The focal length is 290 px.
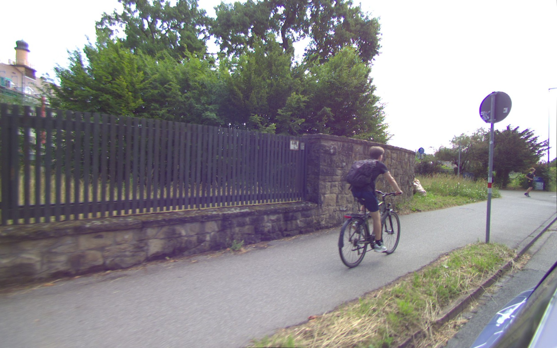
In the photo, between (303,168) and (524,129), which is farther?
(524,129)

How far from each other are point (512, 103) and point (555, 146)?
23.8m

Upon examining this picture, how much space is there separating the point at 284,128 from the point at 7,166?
1248 centimetres

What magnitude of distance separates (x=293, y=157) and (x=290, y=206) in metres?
0.98

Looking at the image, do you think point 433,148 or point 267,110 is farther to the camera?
point 433,148

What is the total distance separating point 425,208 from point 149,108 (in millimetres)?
14469

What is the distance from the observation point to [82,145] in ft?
11.8

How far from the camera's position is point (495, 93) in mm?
5543

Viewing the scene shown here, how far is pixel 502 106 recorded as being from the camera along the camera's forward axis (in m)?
5.47

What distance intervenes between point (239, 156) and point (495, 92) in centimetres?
505

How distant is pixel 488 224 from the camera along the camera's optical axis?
24.7 feet

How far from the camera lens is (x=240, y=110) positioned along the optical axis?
15.2 m

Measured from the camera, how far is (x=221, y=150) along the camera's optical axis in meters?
4.84

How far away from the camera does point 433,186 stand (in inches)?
572

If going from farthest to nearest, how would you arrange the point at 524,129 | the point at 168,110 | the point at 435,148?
1. the point at 435,148
2. the point at 524,129
3. the point at 168,110

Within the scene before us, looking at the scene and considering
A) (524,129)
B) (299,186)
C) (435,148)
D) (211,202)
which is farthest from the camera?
(435,148)

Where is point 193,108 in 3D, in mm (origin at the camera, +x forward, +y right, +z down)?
(16286, -4580, -3402)

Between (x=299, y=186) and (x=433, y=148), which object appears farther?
(x=433, y=148)

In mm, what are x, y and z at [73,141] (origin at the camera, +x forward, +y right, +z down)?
(3516, -2460, -344)

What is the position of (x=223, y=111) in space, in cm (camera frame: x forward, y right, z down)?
(1571, -279, -309)

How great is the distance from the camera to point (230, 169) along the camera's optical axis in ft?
16.5

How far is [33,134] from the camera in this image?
3238 mm

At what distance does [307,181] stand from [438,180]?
11.4m
